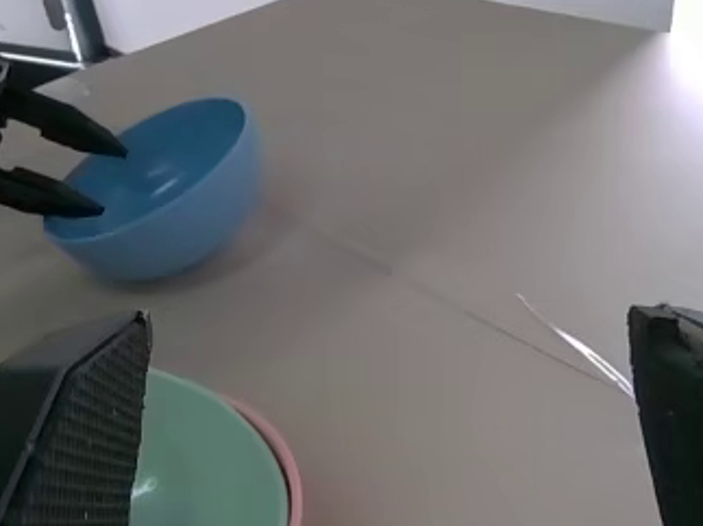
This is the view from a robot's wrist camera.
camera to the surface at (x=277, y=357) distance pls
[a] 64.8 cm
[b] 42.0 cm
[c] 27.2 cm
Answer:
b
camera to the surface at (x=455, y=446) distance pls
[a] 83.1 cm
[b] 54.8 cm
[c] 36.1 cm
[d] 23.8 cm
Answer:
c
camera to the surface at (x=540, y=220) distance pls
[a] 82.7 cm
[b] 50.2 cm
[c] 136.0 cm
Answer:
b
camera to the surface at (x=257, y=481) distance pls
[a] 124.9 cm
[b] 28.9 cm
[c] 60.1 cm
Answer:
b
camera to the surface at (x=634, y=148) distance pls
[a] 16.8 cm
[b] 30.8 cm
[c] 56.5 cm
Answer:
c
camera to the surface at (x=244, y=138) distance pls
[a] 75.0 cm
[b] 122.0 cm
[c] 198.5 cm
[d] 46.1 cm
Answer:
d
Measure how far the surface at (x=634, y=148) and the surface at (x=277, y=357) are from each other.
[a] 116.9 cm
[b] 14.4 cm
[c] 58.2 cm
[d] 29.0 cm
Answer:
d
